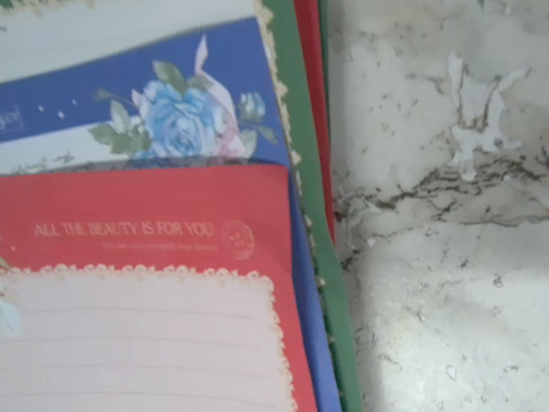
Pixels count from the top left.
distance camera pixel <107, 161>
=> 164 millimetres.
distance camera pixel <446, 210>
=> 129 millimetres.
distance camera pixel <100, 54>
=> 158 millimetres.
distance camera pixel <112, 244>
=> 167 millimetres.
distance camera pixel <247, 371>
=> 152 millimetres.
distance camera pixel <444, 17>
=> 121 millimetres.
